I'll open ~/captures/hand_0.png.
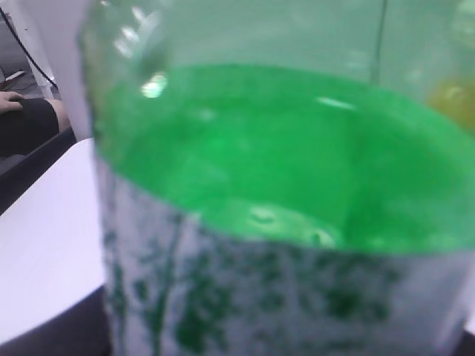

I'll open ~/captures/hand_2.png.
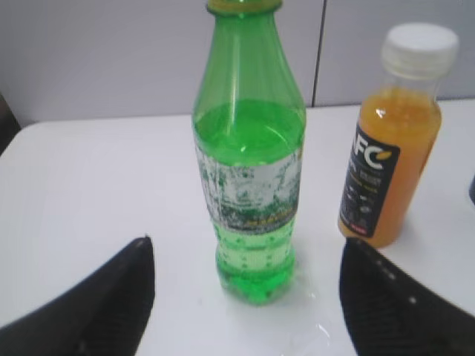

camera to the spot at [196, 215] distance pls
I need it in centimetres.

Measured from the camera, the spot at [196, 215] is 32.9 cm away.

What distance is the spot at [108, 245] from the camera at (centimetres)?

Measured from the camera, the spot at [108, 245] is 30.7 cm away.

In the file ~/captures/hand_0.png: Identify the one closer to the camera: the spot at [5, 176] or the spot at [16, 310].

For the spot at [5, 176] versus the spot at [16, 310], closer to the camera is the spot at [16, 310].

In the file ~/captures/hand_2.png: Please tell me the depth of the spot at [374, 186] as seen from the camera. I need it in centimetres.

The spot at [374, 186] lies at roughly 25.2 cm from the camera.

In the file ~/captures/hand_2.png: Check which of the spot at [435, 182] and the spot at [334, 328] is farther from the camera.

Of the spot at [435, 182] and the spot at [334, 328], the one sitting further away is the spot at [435, 182].

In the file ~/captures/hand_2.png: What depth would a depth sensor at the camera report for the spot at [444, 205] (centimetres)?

Measured from the camera, the spot at [444, 205] is 32.6 cm away.

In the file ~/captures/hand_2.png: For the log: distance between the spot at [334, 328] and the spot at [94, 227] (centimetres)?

A string stretched from the spot at [334, 328] to the spot at [94, 227] would measure 21.2 cm.

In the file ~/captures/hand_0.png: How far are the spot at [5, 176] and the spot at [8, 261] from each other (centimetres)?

Going straight from the spot at [5, 176] to the spot at [8, 261] covers 16.6 cm.

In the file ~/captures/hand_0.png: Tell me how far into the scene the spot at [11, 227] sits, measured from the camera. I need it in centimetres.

In camera coordinates, the spot at [11, 227] has a depth of 30.5 cm.

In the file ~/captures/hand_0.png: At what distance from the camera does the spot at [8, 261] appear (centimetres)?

The camera depth at the spot at [8, 261] is 27.1 cm.

